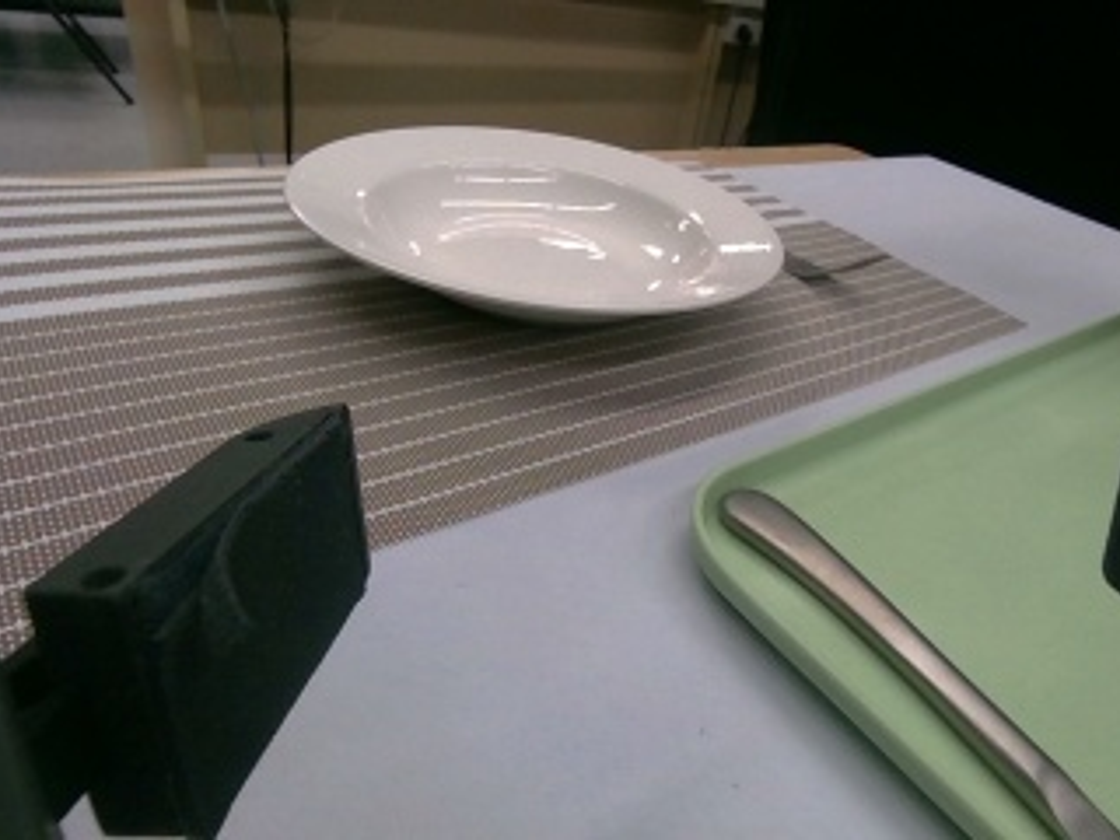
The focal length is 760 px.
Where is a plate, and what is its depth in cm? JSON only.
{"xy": [565, 232], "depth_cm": 38.6}
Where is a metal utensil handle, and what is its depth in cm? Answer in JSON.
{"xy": [761, 519], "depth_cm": 22.2}
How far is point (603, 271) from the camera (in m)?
0.355
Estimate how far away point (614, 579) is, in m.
0.205
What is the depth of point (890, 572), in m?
0.223
